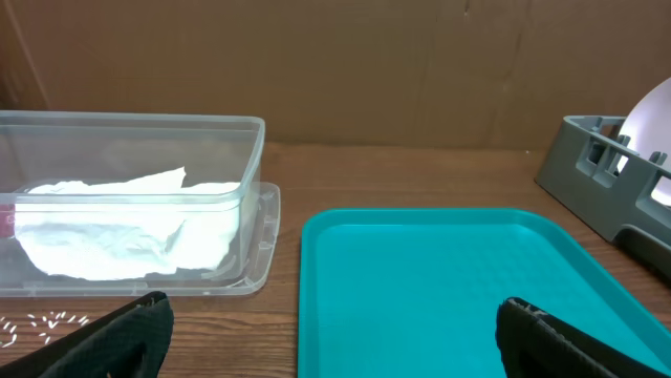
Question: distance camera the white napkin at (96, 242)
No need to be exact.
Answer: Maybe 0.31m.

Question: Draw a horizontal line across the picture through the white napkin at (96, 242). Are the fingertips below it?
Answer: Yes.

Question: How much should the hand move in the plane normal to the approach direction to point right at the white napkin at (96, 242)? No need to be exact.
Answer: You'd move 0.22m left and 0.10m down.

